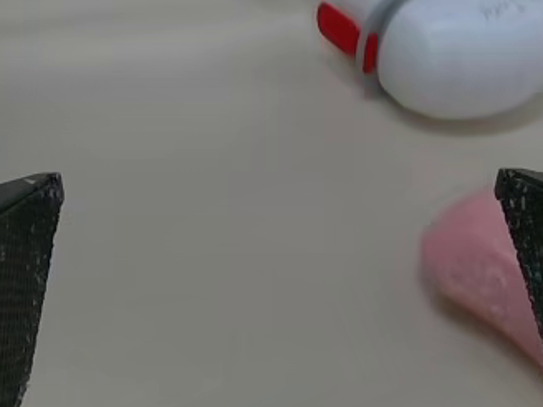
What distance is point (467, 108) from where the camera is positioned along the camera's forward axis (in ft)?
0.760

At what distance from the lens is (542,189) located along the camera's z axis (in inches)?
3.70

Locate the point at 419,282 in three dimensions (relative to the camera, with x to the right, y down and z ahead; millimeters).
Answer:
(41, 22, 189)

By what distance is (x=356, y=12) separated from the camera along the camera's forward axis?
0.245m

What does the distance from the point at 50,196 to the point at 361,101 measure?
18.1 centimetres

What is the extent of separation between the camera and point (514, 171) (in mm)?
103

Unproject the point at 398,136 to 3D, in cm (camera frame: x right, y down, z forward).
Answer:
(4.6, -2.5, 24.0)

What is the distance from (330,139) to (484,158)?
5.4 cm

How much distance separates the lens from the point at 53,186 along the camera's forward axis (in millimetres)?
96

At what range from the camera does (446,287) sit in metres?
0.187

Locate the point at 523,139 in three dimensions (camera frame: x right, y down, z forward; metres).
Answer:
(0.090, -0.023, 0.238)

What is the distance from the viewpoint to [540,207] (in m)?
0.094

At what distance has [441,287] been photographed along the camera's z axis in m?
0.188

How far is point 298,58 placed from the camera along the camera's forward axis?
0.281 metres

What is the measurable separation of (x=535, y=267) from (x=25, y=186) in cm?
7.4
